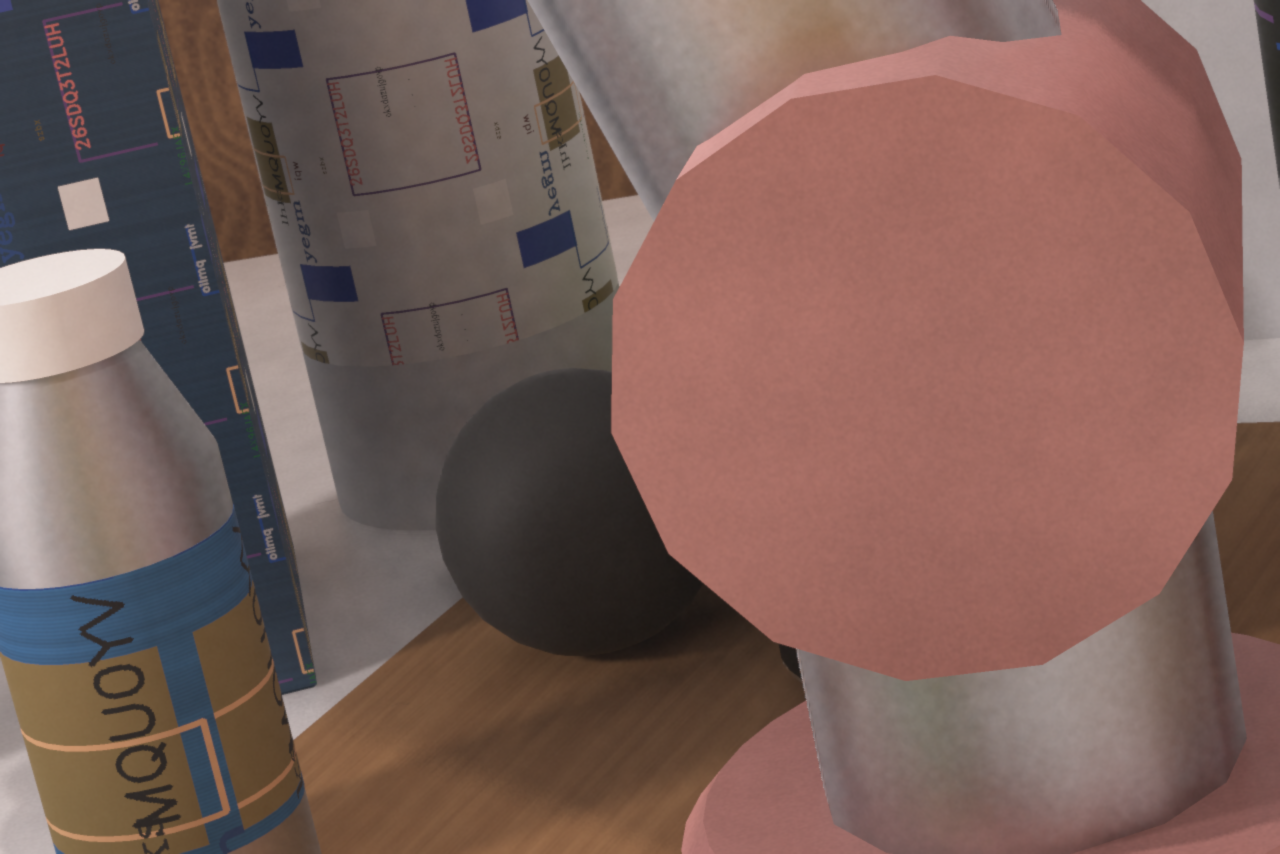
Measure how far point (1122, 164) and the ball located at (555, 522) are from each other. (in inches)
9.0in
Which of the ball located at (555, 522) or point (1161, 234) is the shorter distance from the camera?
Point (1161, 234)
is the camera less than 16in away from point (202, 754)
(yes/no)
No
How far back from the lens is point (885, 215)? (in inches)
15.1in
How far does the camera sit from point (1122, 164)? (in inches)
14.8in
